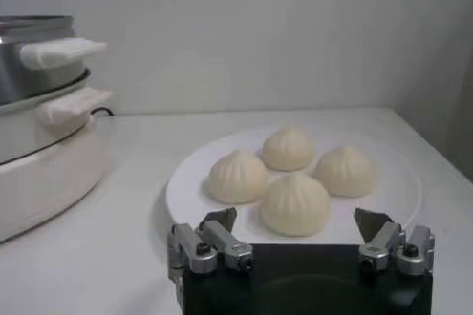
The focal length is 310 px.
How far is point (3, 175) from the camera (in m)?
0.317
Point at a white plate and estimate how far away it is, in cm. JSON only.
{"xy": [396, 197], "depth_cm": 39.2}
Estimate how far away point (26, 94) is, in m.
0.321
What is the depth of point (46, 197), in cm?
36.1
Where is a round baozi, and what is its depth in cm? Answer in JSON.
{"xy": [238, 173], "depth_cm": 37.8}
